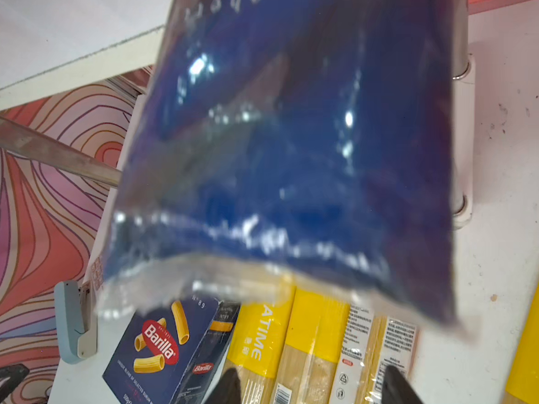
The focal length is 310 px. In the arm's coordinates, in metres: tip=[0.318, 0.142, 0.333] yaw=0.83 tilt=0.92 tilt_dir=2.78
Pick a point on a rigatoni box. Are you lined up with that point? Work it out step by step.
Rigatoni box: at (168, 354)
Spot straight below the gripper: (418, 345)
Error right in the image: about -0.334 m
Error up in the image: about -0.011 m
Image right, in the arm's axes = (cos(yaw), sin(yaw)) = (cos(0.83), sin(0.83)) = (0.675, 0.738)
Image up, in the arm's axes = (-sin(yaw), cos(yaw)) = (-0.738, 0.675)
Move = error right * image right + error up * image up = -0.334 * (0.675, 0.738) + (-0.011) * (-0.738, 0.675) = (-0.217, -0.254) m
New position = tip + move = (0.318, 0.142) + (-0.217, -0.254) = (0.101, -0.112) m
Length of the move = sqrt((-0.217)^2 + (-0.254)^2) = 0.334 m
Lined up (within 0.02 m)? 0.334 >= 0.02, so no
